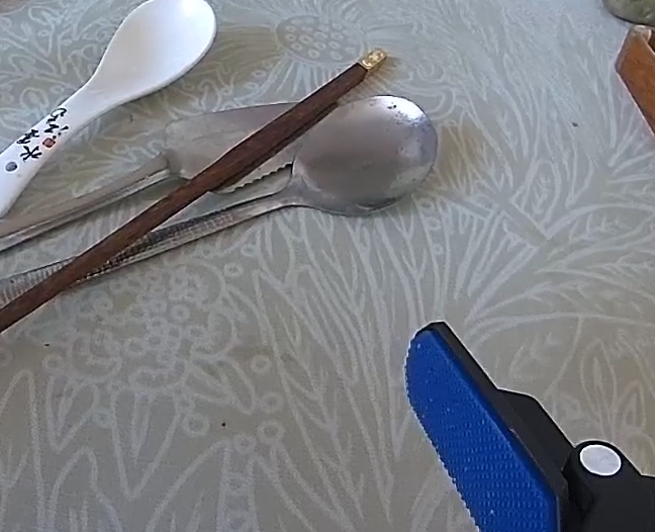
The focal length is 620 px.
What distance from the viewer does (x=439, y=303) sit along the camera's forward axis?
19.7cm

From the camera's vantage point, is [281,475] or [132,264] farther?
[132,264]

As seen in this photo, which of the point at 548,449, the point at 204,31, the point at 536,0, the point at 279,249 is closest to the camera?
the point at 548,449

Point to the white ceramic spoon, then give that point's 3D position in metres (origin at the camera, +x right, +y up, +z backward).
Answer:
(100, 99), at (-0.083, 0.061, -0.211)

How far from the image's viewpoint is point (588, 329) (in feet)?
0.67

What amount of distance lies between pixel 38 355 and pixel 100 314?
0.86 inches

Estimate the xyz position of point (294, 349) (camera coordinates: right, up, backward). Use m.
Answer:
(-0.009, -0.023, -0.175)

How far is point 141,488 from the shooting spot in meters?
0.14

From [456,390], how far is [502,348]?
97mm

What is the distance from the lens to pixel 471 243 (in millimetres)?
217

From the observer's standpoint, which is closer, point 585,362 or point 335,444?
point 335,444

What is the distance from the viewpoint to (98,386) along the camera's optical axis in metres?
0.15

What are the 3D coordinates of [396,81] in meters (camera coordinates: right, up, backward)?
(0.034, 0.082, -0.275)

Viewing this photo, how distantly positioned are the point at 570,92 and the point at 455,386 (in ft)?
0.83

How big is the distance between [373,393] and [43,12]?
0.24 metres

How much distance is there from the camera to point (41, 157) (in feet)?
0.61

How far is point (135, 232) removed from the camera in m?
0.18

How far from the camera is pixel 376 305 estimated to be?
0.19 meters
